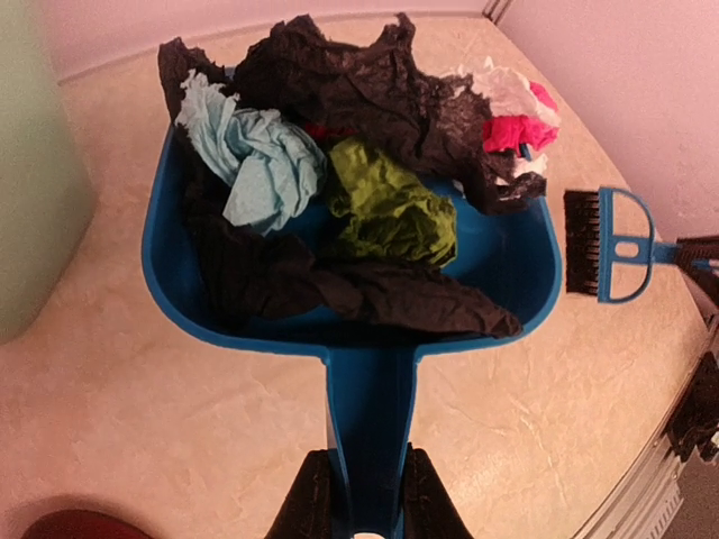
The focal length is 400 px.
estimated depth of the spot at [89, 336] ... 0.265 metres.
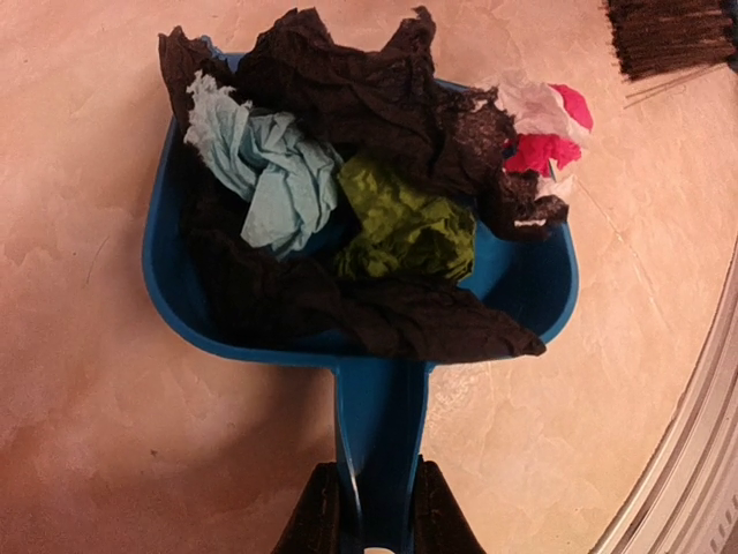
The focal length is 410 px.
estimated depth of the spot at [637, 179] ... 0.174 metres.
